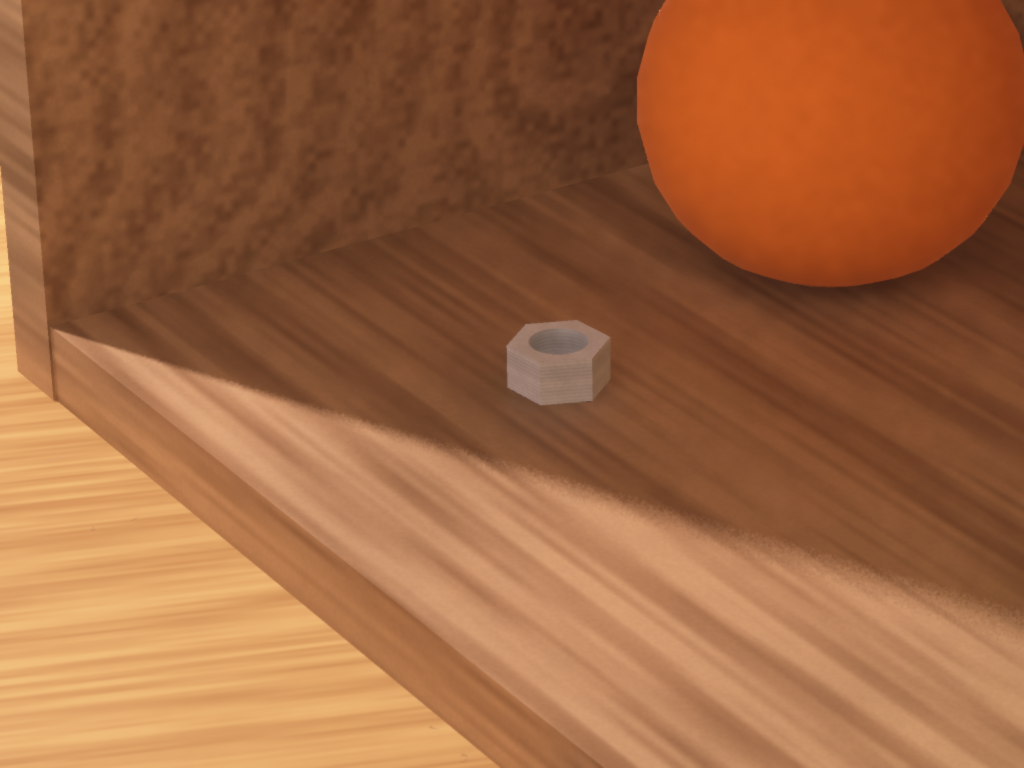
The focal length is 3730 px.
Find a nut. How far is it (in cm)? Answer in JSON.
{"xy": [558, 362], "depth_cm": 65.0}
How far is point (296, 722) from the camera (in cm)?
58.9
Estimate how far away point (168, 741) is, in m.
0.585
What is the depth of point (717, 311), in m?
0.687
